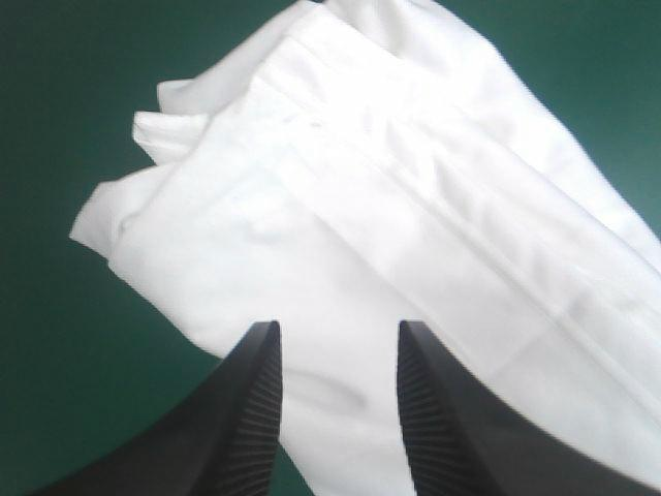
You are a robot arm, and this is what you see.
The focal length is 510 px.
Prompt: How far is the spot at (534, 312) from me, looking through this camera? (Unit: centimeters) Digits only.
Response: 21.9

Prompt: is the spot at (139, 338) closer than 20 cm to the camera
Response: Nope.

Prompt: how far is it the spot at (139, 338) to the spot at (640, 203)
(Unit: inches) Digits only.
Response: 10.4

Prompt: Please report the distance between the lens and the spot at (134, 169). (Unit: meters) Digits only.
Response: 0.315

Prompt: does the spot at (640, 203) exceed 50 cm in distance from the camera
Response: Nope.

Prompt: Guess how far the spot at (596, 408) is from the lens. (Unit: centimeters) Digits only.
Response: 20.7

